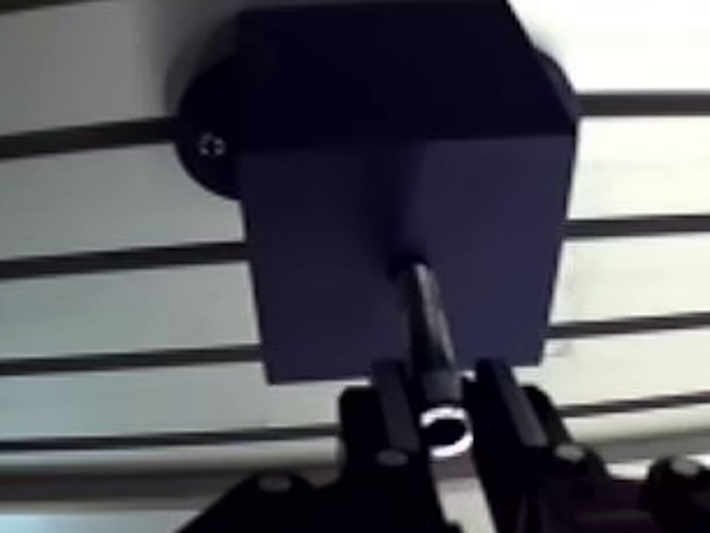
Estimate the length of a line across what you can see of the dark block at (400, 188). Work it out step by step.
True size: about 7.3 cm
Endpoints: (242, 197), (568, 179)
Size in the image = sqrt((568 - 242)^2 + (197 - 179)^2) = 326 px
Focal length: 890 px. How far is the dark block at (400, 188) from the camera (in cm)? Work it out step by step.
Distance from the camera = focal length * true size / size in the image = 890 * 7.3 / 326 = 19.9 cm
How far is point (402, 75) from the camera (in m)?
0.204
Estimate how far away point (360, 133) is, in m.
0.188
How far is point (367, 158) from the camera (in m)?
0.187
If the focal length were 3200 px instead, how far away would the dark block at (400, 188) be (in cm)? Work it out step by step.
Distance from the camera = focal length * true size / size in the image = 3200 * 7.3 / 326 = 71.7 cm
